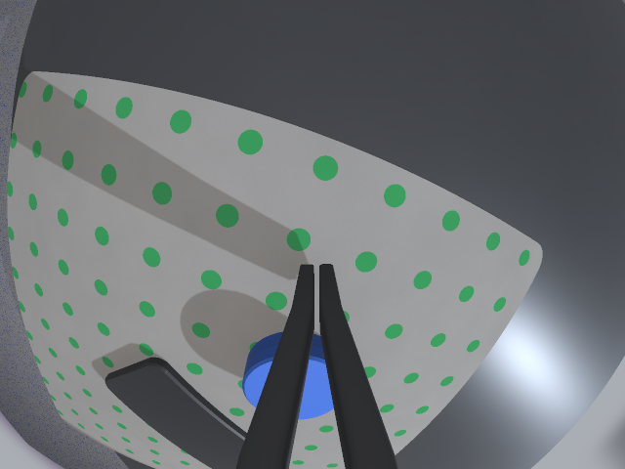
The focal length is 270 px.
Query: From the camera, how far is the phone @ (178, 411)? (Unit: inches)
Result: It's about 5.5 in away.
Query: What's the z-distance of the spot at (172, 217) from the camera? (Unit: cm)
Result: The camera is 11.1 cm from the spot at (172, 217).
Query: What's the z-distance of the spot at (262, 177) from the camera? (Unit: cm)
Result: It's about 10.9 cm away.
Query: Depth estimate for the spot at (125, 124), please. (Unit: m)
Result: It's roughly 0.097 m from the lens.
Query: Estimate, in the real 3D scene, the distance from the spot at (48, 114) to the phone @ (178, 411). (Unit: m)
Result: The distance is about 0.201 m.
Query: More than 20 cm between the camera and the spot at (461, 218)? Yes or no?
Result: no
